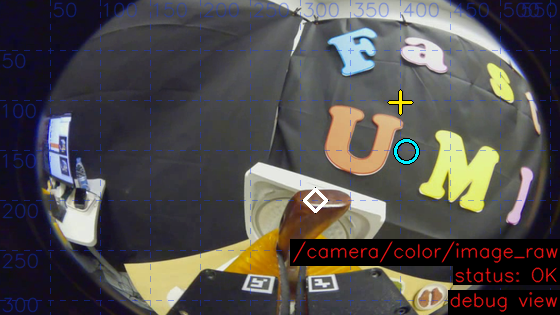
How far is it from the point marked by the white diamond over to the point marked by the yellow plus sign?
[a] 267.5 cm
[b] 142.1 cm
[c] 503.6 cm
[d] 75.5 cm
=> [d] 75.5 cm
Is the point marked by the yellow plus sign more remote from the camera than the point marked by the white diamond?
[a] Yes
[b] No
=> [a] Yes
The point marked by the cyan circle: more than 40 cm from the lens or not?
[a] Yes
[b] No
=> [a] Yes
